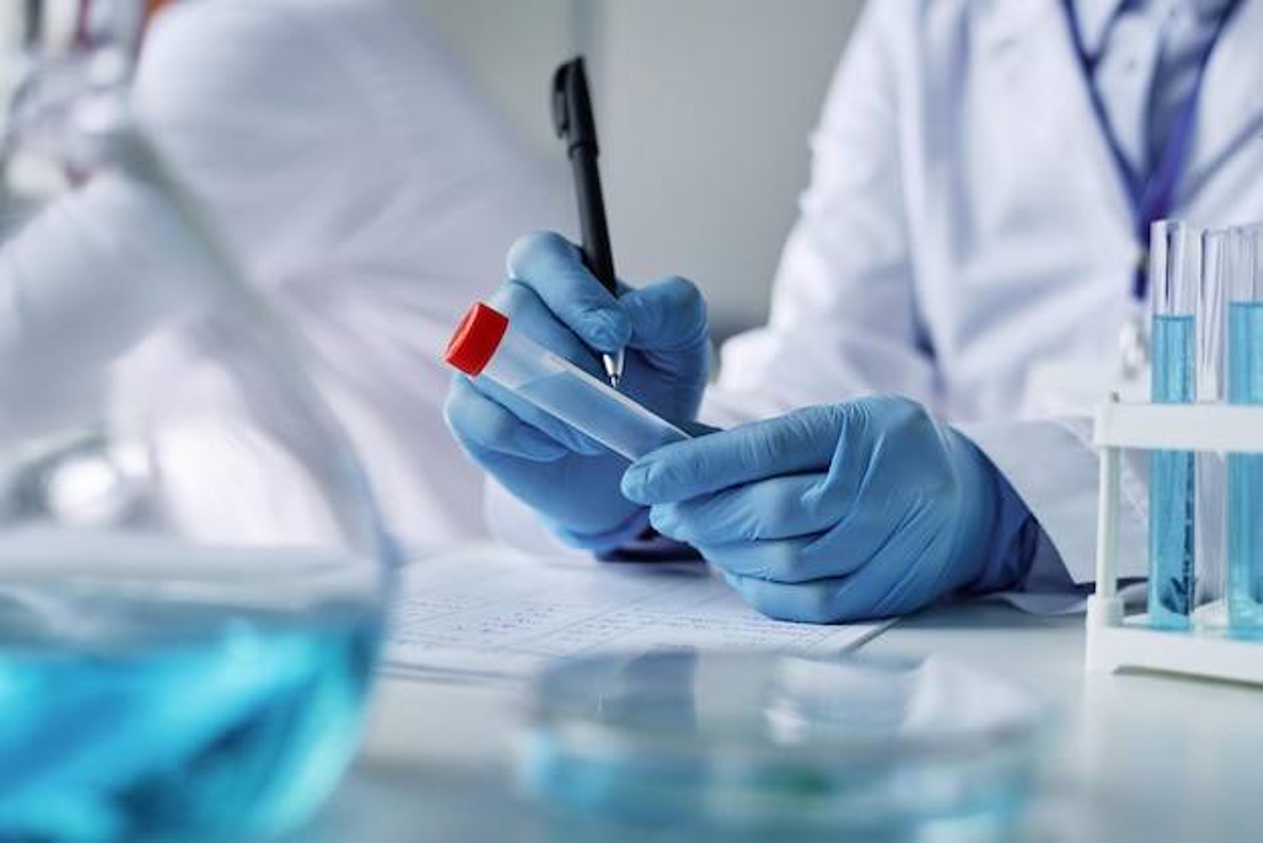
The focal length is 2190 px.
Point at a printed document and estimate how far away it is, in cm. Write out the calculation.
Position in the image: (573, 614)
Endpoints: (396, 610), (884, 622)
Apparent span = sqrt((884 - 396)^2 + (622 - 610)^2) = 488 px
Real span ≈ 17.6 cm
Depth = focal length * real span / apparent span = 2190 * 17.6 / 488 = 79.0 cm
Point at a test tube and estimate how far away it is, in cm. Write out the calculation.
Position in the image: (1173, 390)
Endpoints: (1169, 628), (1173, 220)
Apparent span = sqrt((1173 - 1169)^2 + (628 - 220)^2) = 408 px
Real span ≈ 13.3 cm
Depth = focal length * real span / apparent span = 2190 * 13.3 / 408 = 71.4 cm
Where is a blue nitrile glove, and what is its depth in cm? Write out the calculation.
Position in the image: (838, 509)
Endpoints: (624, 489), (1036, 529)
Apparent span = sqrt((1036 - 624)^2 + (529 - 489)^2) = 414 px
Real span ≈ 15.1 cm
Depth = focal length * real span / apparent span = 2190 * 15.1 / 414 = 79.9 cm
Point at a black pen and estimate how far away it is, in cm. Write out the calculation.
Position in the image: (586, 182)
Endpoints: (569, 61), (618, 380)
Apparent span = sqrt((618 - 569)^2 + (380 - 61)^2) = 323 px
Real span ≈ 13.2 cm
Depth = focal length * real span / apparent span = 2190 * 13.2 / 323 = 89.5 cm
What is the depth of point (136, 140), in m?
0.548
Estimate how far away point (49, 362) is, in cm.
53.5
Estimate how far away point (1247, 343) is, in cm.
69.7
